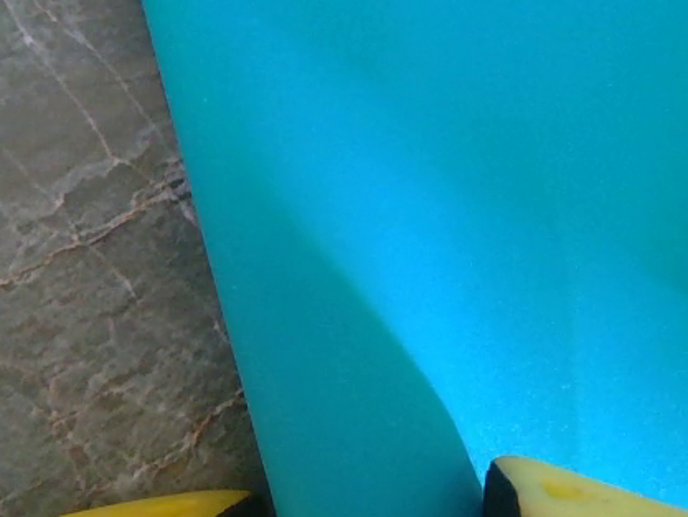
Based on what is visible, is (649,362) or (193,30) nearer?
(193,30)

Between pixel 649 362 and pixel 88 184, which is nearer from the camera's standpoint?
pixel 88 184

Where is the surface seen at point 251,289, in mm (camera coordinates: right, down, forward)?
(-12, 4, 86)

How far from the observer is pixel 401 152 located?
0.300 ft

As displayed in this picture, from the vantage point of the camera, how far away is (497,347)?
0.097 meters

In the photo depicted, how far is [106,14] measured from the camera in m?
0.083

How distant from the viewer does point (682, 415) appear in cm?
10.7

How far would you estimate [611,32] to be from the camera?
0.325 feet

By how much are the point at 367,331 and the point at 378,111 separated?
3.1 centimetres

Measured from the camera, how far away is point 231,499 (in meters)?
0.087

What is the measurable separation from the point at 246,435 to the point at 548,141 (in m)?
0.062

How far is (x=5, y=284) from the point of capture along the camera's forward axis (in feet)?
0.268

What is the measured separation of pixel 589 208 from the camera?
0.100 m

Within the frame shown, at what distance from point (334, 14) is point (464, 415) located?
2.36 inches

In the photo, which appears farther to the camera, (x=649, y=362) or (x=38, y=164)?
(x=649, y=362)

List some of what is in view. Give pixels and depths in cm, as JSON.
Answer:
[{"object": "paper", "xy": [449, 154], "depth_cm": 9.3}]

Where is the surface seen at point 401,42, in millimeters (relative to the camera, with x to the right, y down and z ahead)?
(8, -30, 91)

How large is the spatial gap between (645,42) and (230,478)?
0.298 feet
